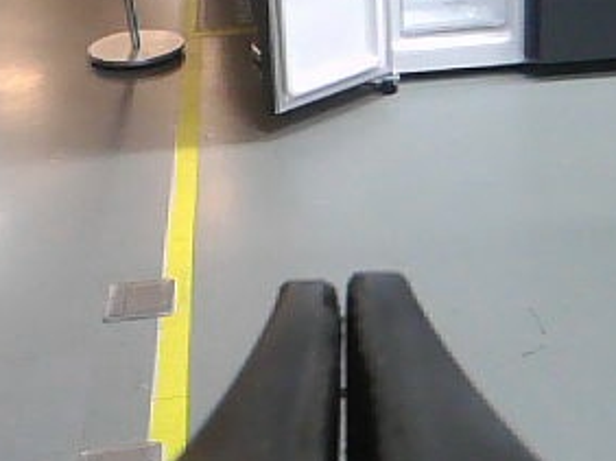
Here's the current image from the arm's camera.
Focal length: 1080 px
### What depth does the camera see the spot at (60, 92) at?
2.79 m

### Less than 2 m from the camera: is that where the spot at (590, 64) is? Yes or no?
No

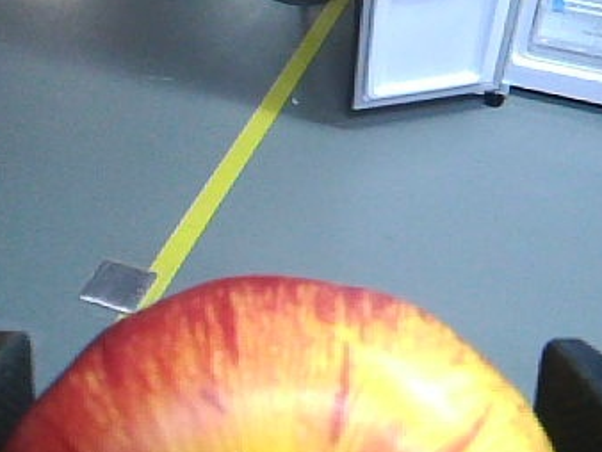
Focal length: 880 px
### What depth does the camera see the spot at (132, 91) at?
2.17 m

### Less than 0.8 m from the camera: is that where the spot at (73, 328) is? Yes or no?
No

